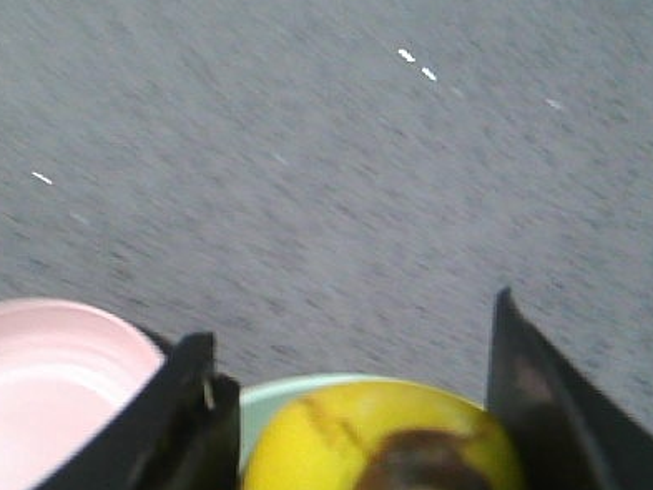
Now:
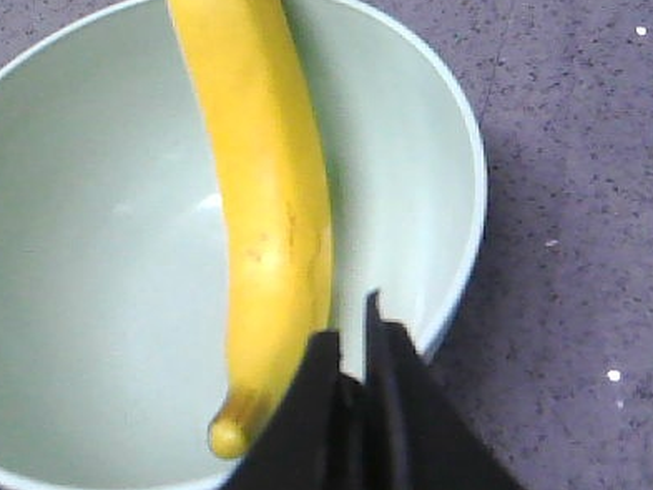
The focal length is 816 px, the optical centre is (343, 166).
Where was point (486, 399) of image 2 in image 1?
out of view
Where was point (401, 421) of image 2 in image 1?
on the gripper
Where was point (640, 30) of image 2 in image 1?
out of view
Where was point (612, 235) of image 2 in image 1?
out of view
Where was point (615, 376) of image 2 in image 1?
out of view
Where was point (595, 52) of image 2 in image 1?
out of view
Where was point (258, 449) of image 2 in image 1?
on the gripper
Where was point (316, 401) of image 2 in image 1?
on the gripper
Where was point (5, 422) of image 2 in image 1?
out of view
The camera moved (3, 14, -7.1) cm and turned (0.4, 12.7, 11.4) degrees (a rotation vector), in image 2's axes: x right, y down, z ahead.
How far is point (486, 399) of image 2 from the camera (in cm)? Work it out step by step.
Match in image 1: out of view, so can't triangulate
Depth by eye: about 30.9 cm
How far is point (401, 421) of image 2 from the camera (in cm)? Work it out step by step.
Match in image 1: it moves with the camera, so can't triangulate
Depth by eye: about 8.6 cm
